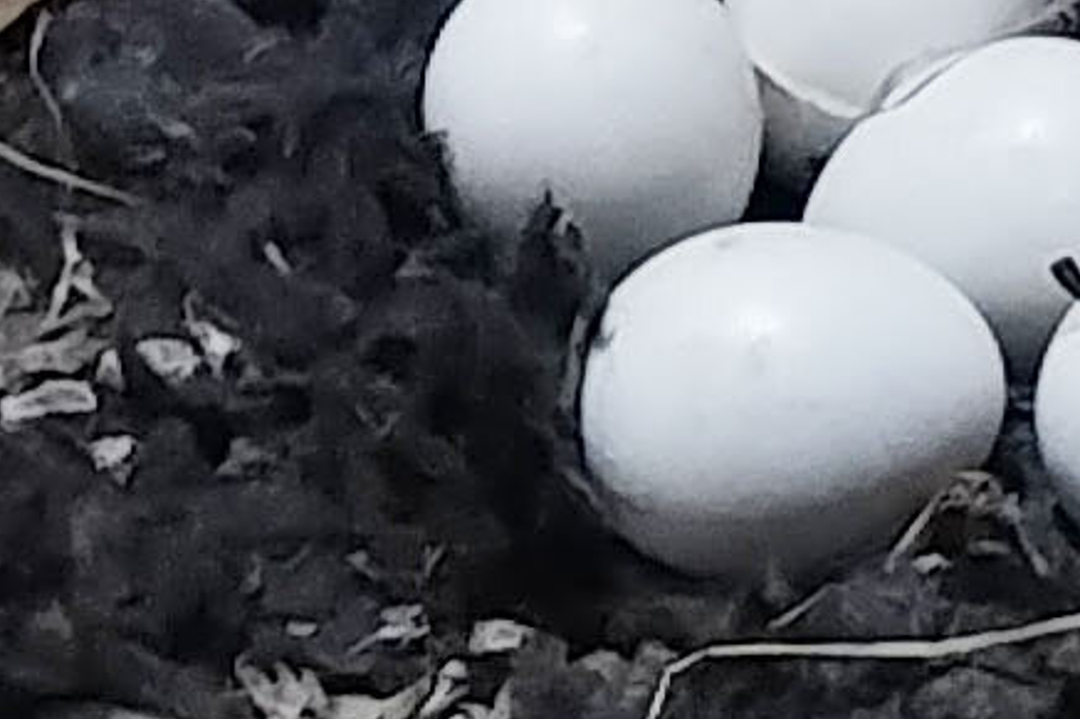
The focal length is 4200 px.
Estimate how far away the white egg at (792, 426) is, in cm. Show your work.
Endpoints: (577, 407), (1007, 407)
Actual size ~ 3.9 cm
Size in pixels = 1007 - 577 = 430 px
Distance from the camera = focal length * actual size / size in pixels = 4200 * 3.9 / 430 = 38.1 cm
